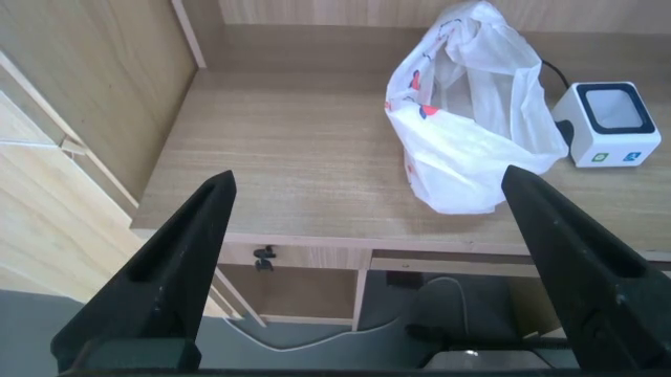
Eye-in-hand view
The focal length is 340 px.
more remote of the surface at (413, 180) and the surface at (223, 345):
the surface at (223, 345)
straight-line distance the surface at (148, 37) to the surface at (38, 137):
21.3 cm
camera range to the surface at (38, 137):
37.6 cm
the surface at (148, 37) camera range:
49.9 cm
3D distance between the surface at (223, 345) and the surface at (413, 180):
87.7 cm
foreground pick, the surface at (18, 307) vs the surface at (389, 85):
the surface at (389, 85)
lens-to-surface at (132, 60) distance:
47.2 cm
